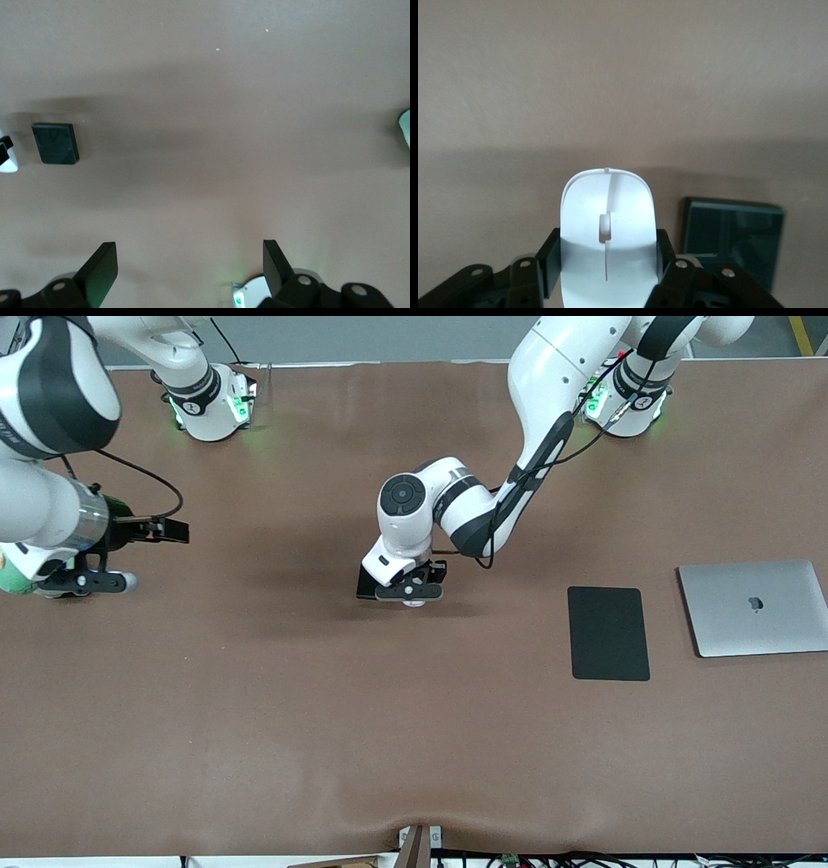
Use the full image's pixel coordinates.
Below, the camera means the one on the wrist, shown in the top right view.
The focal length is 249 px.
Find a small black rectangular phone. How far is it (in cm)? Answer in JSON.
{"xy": [732, 233], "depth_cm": 18.3}
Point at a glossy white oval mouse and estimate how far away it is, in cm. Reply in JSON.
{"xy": [608, 241], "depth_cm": 13.5}
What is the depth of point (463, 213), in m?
0.203
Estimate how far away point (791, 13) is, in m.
0.180
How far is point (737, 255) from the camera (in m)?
0.184
